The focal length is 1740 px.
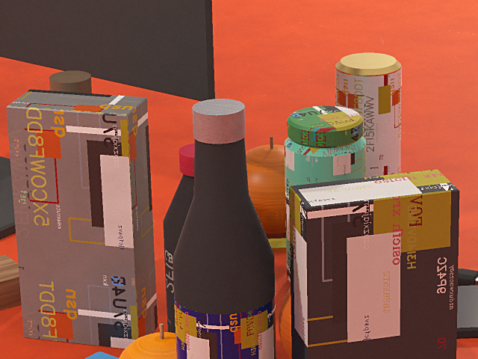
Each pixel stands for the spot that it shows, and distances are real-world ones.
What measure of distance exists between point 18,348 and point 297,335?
0.908 ft

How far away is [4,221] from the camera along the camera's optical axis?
143.2cm

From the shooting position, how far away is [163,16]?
1286 millimetres

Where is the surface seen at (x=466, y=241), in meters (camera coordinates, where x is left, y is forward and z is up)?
(-0.182, 1.393, -0.049)

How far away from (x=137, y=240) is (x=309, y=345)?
0.227 meters

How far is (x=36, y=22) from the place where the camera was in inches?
54.04

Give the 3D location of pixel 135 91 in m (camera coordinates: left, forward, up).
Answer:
(0.106, 1.782, 0.090)

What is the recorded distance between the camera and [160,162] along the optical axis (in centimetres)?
158.2

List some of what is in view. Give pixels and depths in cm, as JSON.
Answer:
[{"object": "box", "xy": [83, 217], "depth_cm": 119.8}]

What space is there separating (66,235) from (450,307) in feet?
1.004

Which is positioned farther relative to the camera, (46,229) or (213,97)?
(213,97)

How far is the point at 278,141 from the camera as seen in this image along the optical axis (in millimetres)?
1627

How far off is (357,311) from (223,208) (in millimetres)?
99

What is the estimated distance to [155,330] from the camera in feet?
4.114

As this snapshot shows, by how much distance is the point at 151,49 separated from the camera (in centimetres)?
130.4

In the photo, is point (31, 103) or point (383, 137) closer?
point (31, 103)

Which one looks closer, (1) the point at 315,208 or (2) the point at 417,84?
(1) the point at 315,208

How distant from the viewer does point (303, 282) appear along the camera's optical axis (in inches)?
39.56
